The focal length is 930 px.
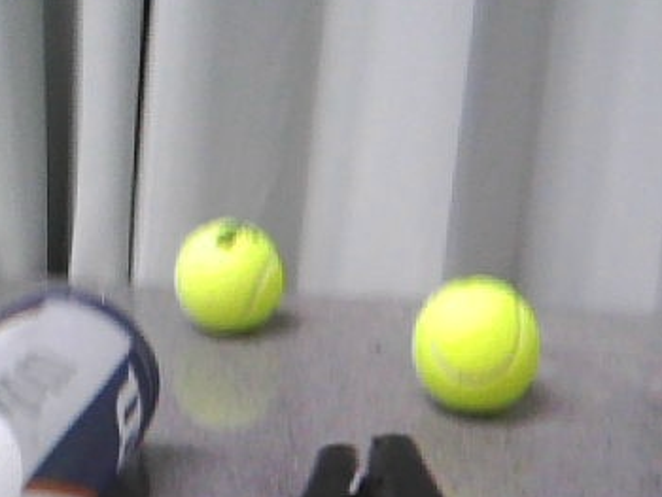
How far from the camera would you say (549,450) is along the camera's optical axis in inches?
17.58

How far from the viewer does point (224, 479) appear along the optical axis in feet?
1.323

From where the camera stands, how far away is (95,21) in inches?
25.45

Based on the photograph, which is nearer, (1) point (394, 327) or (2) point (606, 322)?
(1) point (394, 327)

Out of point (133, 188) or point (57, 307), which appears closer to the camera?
point (57, 307)

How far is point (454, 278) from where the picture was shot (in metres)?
0.692

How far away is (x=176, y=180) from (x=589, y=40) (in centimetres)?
30.8

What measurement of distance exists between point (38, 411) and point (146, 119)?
39.2 centimetres

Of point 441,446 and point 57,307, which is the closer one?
point 57,307

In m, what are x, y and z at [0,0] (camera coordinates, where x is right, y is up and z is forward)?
(-0.222, 0.167, 0.642)

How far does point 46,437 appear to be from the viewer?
0.981 ft

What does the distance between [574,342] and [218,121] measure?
29.2 cm

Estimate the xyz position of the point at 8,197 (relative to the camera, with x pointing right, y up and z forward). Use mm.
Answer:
(-230, 36, 679)

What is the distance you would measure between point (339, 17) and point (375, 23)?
27 millimetres

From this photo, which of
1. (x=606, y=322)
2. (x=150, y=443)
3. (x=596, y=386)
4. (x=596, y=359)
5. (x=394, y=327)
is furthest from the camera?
(x=606, y=322)

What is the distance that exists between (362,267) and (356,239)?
0.022 metres

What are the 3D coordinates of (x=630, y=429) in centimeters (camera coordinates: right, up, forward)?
(15.5, -9.4, 47.6)

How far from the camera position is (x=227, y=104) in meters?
0.671

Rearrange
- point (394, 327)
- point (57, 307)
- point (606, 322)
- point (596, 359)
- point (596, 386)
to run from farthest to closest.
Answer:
point (606, 322)
point (394, 327)
point (596, 359)
point (596, 386)
point (57, 307)

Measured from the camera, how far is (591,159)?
2.199 ft

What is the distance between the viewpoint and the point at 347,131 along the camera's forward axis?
2.220ft

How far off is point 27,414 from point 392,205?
41.7 cm

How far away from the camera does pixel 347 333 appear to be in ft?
1.982
